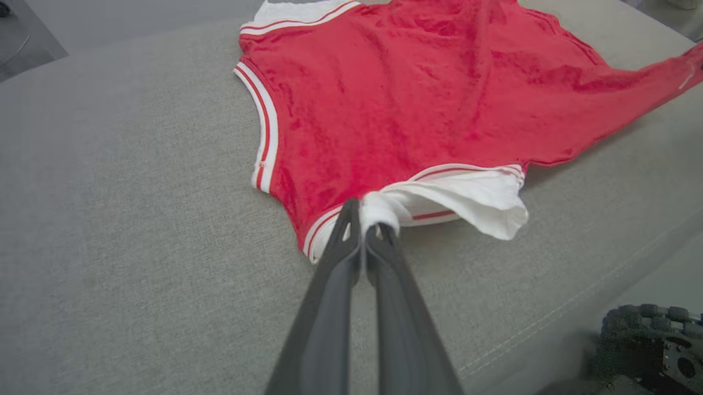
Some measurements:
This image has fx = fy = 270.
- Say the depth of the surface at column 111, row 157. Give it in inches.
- 8.8 inches
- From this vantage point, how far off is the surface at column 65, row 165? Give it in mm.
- 220 millimeters
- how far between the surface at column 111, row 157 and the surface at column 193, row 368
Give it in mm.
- 187 millimeters
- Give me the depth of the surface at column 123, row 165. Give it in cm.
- 21.8 centimeters
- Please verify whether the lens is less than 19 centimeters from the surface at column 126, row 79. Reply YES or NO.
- NO
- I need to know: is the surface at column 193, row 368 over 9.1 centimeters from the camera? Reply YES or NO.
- YES
